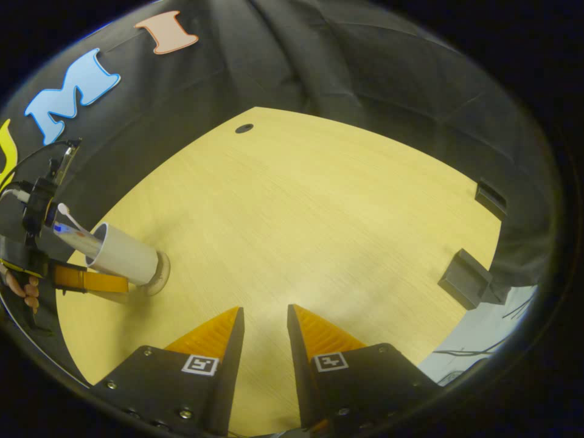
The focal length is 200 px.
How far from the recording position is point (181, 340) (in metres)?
0.077

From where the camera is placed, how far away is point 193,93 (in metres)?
0.460

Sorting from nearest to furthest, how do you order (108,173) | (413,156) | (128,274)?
1. (128,274)
2. (413,156)
3. (108,173)

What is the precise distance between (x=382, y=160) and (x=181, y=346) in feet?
1.224

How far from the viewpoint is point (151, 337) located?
183 millimetres

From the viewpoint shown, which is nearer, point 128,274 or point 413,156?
point 128,274

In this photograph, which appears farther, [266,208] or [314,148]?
[314,148]

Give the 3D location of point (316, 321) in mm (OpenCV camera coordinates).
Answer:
(19, 77, 113)

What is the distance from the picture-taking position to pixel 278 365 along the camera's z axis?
15.3 centimetres

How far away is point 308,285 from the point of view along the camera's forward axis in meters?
0.208

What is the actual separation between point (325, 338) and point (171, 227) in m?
0.337

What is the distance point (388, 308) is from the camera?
0.564 ft

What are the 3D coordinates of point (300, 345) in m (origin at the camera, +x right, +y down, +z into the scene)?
(0.008, 0.082, 0.091)

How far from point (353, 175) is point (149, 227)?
0.408m

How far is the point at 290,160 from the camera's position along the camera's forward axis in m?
0.348

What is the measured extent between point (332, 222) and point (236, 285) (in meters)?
0.152

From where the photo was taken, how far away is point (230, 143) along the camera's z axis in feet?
1.469

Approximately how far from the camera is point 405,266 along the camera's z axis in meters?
0.195

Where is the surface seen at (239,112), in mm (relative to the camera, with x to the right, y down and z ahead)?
(-184, -473, 631)

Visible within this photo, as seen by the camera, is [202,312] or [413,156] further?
[413,156]

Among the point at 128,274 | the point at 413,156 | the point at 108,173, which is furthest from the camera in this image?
the point at 108,173

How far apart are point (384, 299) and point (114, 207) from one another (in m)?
0.742

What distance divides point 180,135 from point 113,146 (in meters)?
0.236
